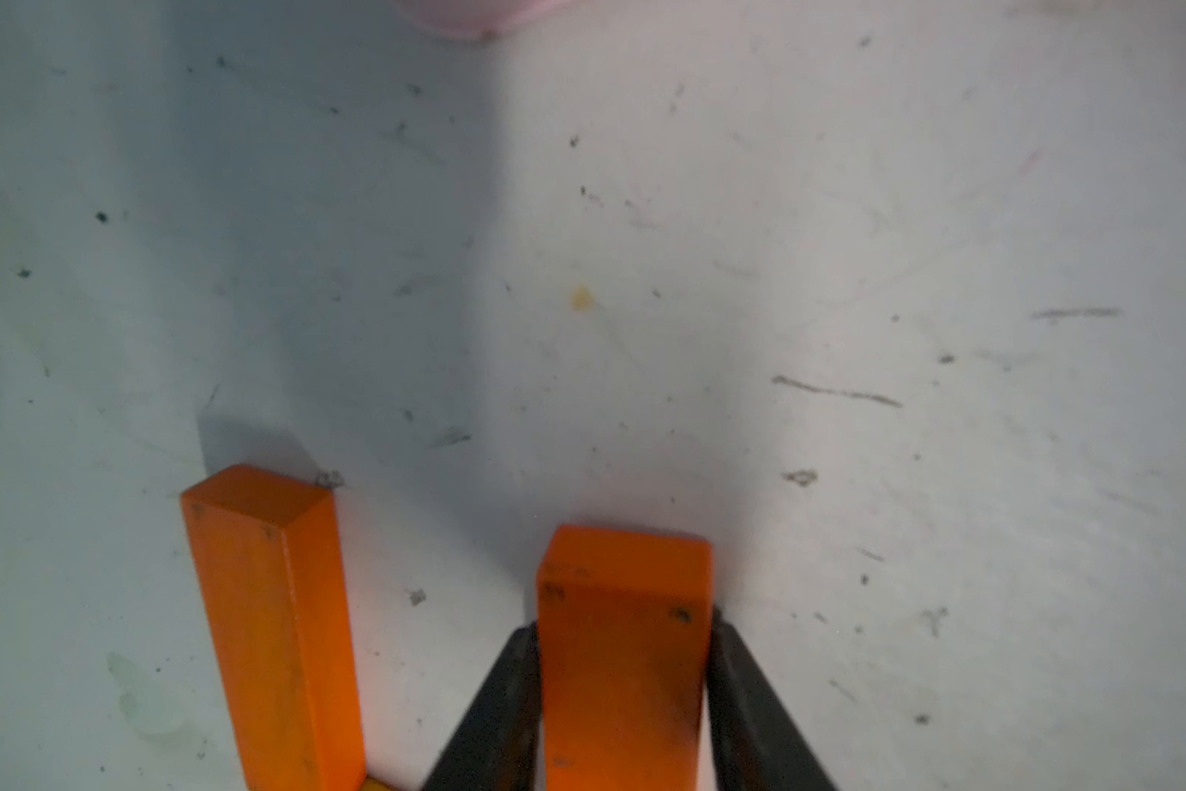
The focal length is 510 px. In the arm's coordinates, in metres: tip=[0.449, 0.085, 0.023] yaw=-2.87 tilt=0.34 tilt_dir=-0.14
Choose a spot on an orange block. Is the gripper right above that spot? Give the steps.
Orange block: pixel (262, 530)
Where the gripper would land: (613, 644)
Error right in the image ≈ -0.072 m
Error up in the image ≈ 0.015 m
Image right, in the arm's axes = (cos(yaw), sin(yaw)) = (cos(-2.87), sin(-2.87)) = (-0.963, -0.268)
Image up, in the arm's axes = (-sin(yaw), cos(yaw)) = (0.268, -0.963)
Move = error right * image right + error up * image up = -0.072 * (-0.963, -0.268) + 0.015 * (0.268, -0.963) = (0.073, 0.005) m
Target = tip + move = (0.449, 0.085) + (0.073, 0.005) = (0.522, 0.090) m
Distance to move = sqrt(0.073^2 + 0.005^2) = 0.073 m
Lined up (within 0.02 m)? 0.073 >= 0.02, so no
